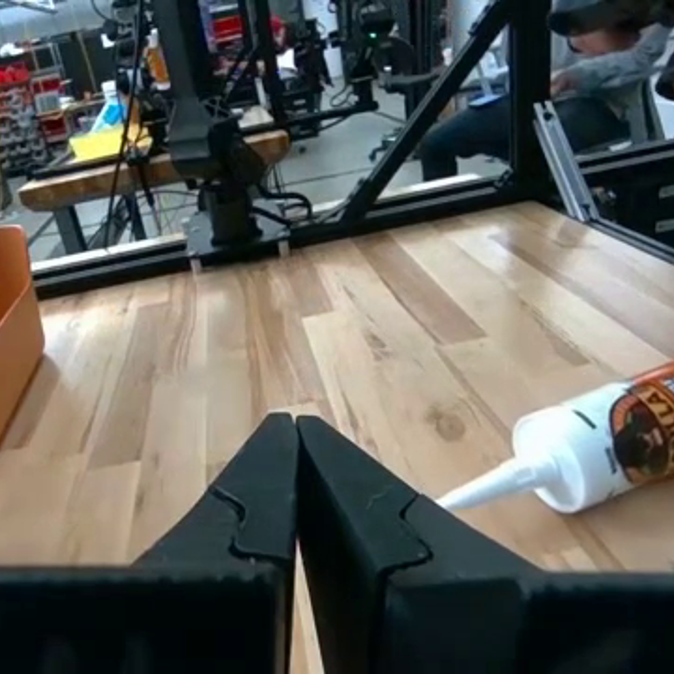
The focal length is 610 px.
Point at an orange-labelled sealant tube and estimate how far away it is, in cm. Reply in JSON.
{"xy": [650, 424], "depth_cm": 29.0}
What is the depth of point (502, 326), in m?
0.483
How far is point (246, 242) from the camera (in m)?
0.752
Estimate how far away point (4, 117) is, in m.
3.774
